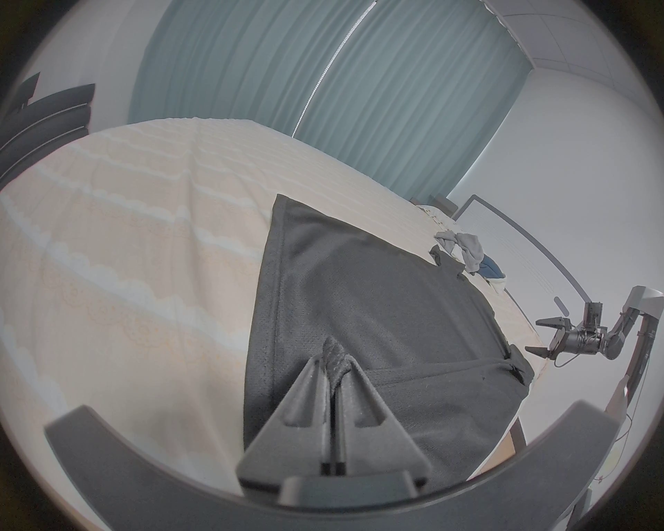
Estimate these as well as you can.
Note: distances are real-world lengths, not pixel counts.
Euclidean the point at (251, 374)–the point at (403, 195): 1.946 m
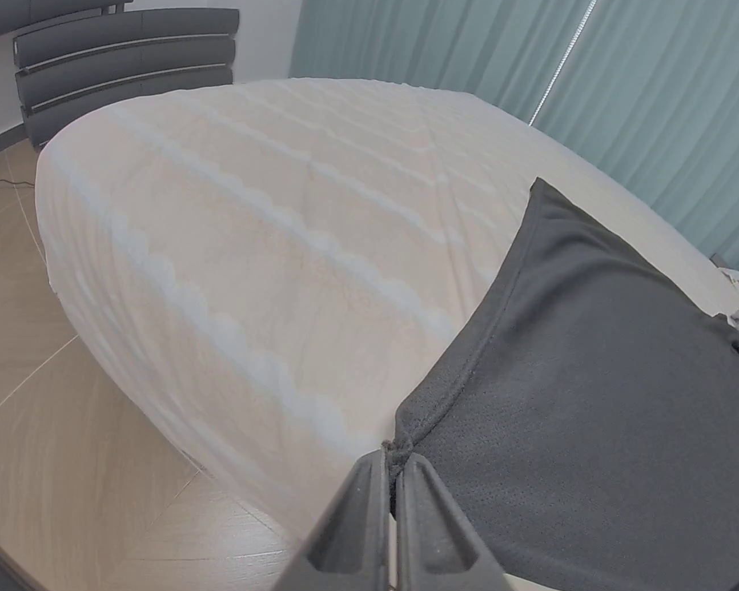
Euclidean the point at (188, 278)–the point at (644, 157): 1.834 m
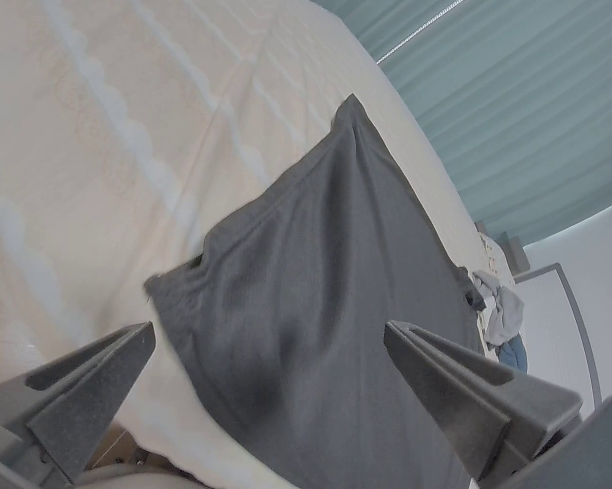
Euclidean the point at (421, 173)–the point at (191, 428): 0.708 m
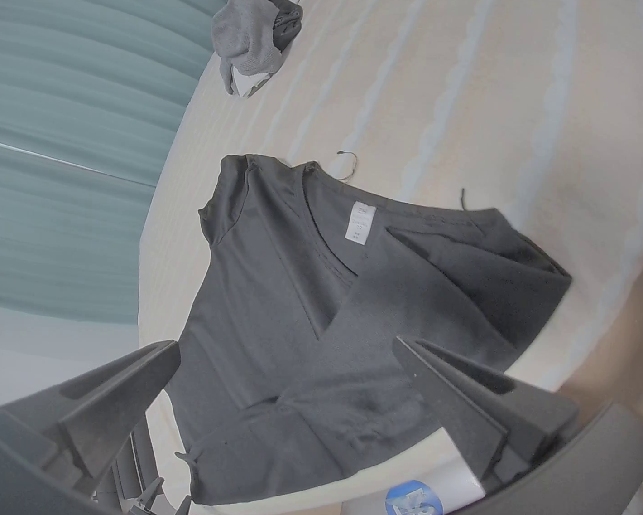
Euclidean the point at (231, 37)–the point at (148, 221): 1.293 m
